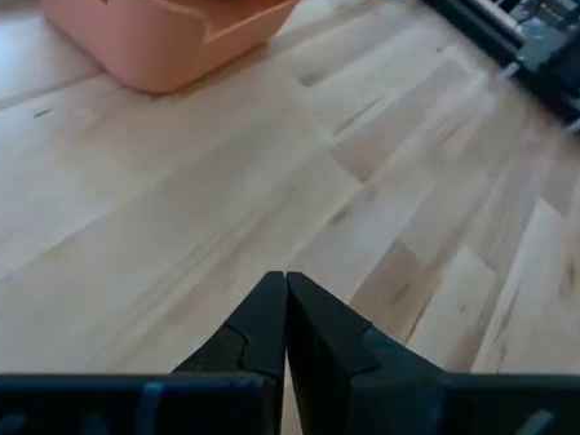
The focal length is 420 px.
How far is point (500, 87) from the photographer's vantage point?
0.536 meters

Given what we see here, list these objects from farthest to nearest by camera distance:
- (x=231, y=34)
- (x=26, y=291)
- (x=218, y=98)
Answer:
(x=218, y=98) → (x=231, y=34) → (x=26, y=291)

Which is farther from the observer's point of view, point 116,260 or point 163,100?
point 163,100

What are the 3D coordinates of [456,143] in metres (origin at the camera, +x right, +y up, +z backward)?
(0.160, 0.071, -0.420)

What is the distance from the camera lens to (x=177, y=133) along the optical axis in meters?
0.275

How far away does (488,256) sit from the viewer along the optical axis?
348 mm

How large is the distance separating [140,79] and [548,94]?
1.689 ft

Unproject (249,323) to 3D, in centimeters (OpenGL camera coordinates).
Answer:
(-0.7, -1.9, -7.4)

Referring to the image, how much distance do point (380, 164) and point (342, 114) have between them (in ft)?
0.182

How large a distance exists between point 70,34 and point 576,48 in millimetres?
566

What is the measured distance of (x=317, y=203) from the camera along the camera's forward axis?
0.974 feet

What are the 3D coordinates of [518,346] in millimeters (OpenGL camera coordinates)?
(161, -92, -308)

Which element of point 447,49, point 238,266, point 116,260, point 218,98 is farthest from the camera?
point 447,49

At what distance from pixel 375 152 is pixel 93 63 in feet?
0.742

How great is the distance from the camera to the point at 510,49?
1.866 feet

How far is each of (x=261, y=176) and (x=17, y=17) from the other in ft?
0.649

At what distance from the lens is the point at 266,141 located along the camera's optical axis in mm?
308

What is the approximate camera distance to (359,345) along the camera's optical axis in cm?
6.7

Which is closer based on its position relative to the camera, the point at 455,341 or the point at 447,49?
the point at 455,341

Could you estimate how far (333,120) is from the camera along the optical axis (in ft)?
1.167

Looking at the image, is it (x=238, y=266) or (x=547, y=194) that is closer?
(x=238, y=266)

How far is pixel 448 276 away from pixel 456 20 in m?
0.419

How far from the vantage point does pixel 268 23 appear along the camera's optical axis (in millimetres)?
324
